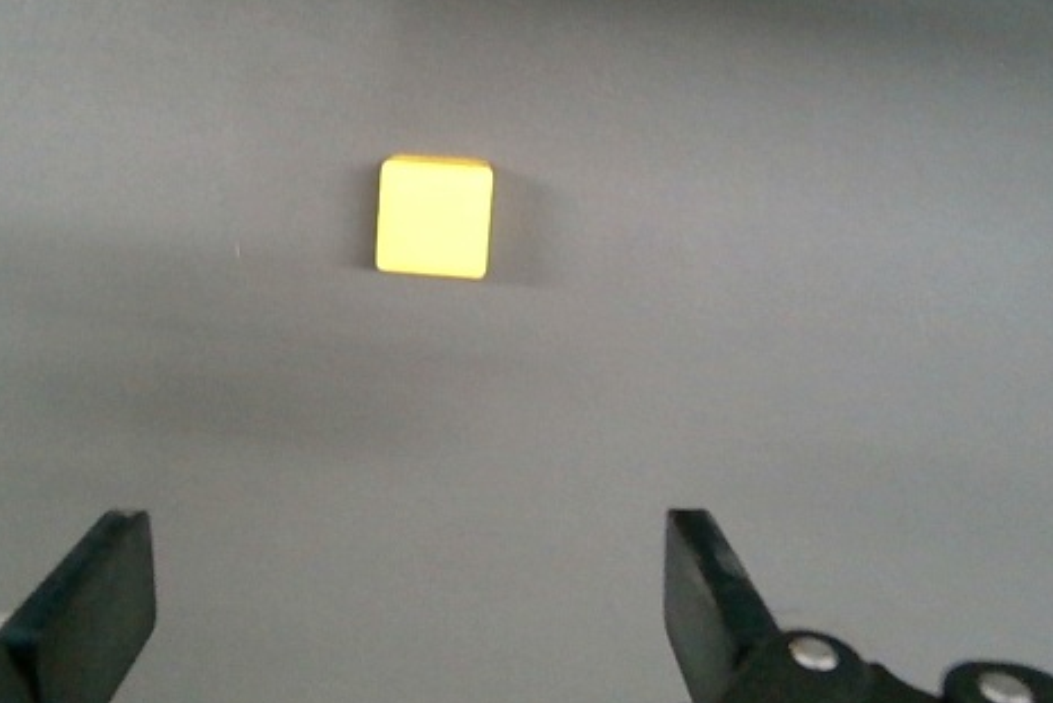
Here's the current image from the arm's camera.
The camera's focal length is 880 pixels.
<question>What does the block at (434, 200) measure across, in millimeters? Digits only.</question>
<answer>48</answer>
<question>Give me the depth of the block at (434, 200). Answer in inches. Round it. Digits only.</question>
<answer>15</answer>
